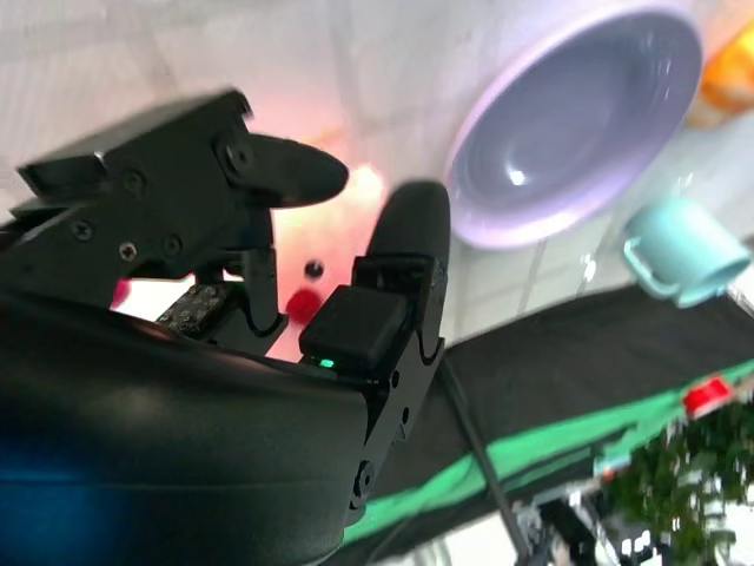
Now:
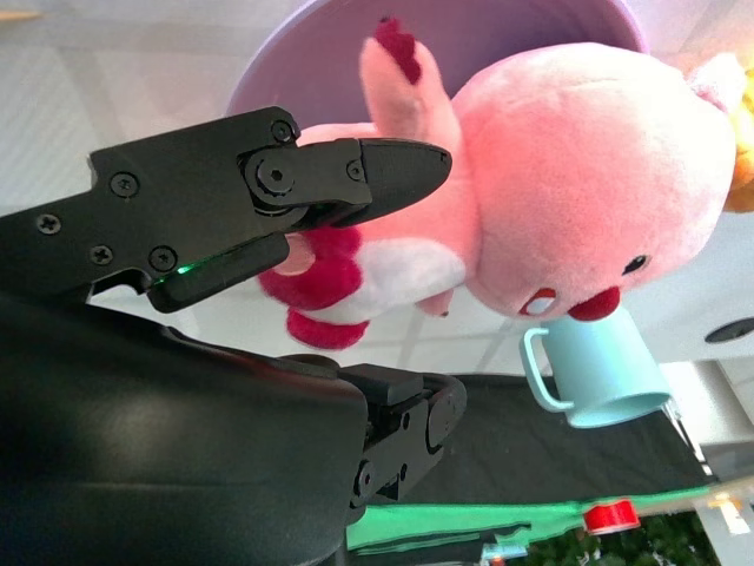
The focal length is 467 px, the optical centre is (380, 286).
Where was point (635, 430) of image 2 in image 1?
[707, 316]
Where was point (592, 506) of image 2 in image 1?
[688, 390]
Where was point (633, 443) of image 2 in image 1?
[709, 328]
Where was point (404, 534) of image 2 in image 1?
[533, 459]
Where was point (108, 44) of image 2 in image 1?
[360, 127]
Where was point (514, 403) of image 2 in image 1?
[595, 322]
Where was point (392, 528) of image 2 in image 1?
[523, 455]
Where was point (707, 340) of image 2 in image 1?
out of view
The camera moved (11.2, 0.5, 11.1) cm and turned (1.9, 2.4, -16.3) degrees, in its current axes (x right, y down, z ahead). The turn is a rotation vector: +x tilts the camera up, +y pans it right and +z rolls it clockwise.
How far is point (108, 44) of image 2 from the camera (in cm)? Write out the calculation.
Match in image 1: (360, 127)
Lens distortion: small
With the camera's turn undone = (360, 127) rotated by (-1.9, -2.4, 16.3) degrees = (384, 142)
Parallax in x = 384 − 108 = 276 px
Pixels from centre = 384 − 380 = 4 px
Depth = (focal length × move right − pixels from centre × move ahead) / parallax = (467 × 11.2 − 4 × 11.1) / 276 = (5230.4 − 44.4) / 276 = 5186 / 276 = 18.8 cm
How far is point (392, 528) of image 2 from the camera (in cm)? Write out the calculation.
Match in image 1: (523, 455)
Lens distortion: small
With the camera's turn undone = (523, 455) rotated by (-1.9, -2.4, 16.3) degrees = (449, 502)
Parallax in x = 449 − 392 = 57 px
Pixels from centre = 449 − 380 = 69 px
Depth = (focal length × move right − pixels from centre × move ahead) / parallax = (467 × 11.2 − 69 × 11.1) / 57 = (5230.4 − 765.9) / 57 = 4464.5 / 57 = 78.3 cm
